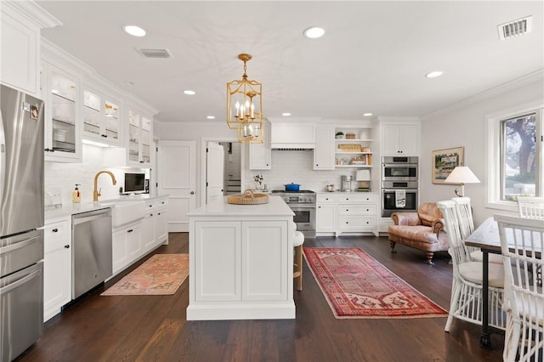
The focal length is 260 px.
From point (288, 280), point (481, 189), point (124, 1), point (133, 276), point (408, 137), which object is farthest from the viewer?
point (408, 137)

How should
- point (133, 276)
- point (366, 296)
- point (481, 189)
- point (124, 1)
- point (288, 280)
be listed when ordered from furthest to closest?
point (481, 189)
point (133, 276)
point (366, 296)
point (288, 280)
point (124, 1)

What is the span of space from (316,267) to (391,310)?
1.26m

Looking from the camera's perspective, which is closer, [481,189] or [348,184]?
[481,189]

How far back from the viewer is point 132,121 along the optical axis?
165 inches

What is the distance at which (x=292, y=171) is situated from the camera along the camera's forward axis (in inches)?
237

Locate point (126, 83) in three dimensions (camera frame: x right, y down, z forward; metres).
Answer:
(-1.96, -1.31, 3.50)

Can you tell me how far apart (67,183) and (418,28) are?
13.4ft

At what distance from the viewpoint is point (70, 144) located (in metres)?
2.84

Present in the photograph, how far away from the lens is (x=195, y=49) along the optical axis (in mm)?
2529

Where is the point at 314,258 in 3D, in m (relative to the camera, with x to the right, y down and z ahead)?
(0.66, 1.19, 3.99)

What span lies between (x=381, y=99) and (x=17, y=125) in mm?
4385

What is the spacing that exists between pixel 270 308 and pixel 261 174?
12.8 feet

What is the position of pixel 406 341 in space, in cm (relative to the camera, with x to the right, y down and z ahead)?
(105, 124, 202)

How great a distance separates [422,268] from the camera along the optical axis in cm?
363

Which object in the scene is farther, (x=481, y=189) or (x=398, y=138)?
(x=398, y=138)

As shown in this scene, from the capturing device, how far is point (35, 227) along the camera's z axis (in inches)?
75.4

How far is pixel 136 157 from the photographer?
4.26 metres

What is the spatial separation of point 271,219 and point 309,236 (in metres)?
3.24

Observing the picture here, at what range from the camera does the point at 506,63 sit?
2.85m

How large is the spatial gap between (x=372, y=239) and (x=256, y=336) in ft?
12.7

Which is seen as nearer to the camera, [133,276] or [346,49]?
[346,49]

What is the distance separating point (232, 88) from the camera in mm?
3629
